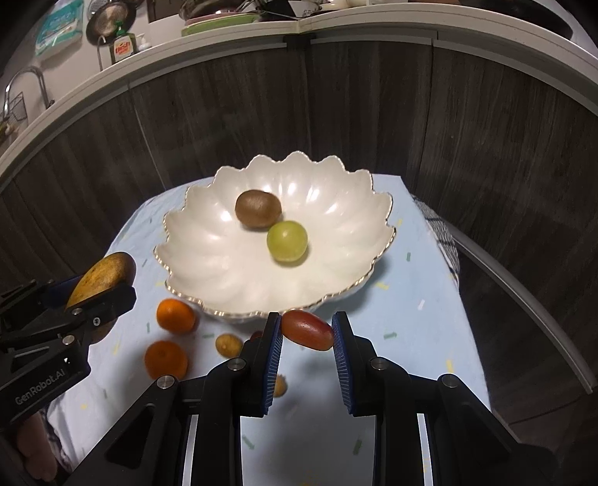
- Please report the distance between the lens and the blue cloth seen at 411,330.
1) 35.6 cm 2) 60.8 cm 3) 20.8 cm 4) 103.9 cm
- 3
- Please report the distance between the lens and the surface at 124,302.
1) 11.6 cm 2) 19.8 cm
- 1
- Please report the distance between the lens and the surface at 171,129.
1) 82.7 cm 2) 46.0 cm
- 2
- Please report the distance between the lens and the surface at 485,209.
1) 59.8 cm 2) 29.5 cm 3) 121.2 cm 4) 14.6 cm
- 2
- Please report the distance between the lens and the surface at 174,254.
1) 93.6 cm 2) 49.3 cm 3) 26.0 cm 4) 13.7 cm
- 3
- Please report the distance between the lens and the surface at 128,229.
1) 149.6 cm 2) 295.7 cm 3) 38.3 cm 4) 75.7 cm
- 3
